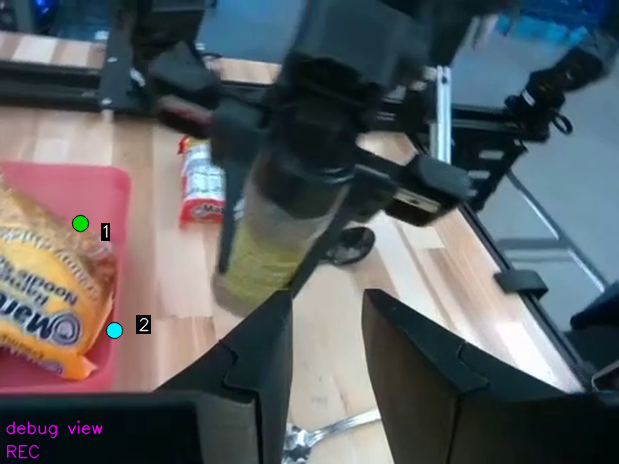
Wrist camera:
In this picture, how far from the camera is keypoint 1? Maybe 337 millimeters.
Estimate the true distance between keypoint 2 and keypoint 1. They're about 136 millimeters apart.
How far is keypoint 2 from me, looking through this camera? Somewhere near 242 millimeters.
